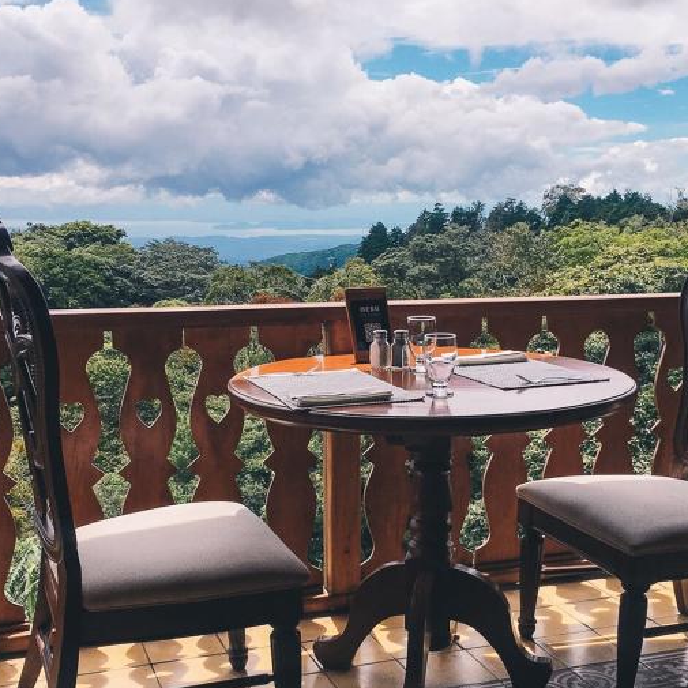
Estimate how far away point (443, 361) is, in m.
2.432
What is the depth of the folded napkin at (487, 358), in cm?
283.6
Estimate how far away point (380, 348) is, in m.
2.701
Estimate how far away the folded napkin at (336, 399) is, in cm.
222.7
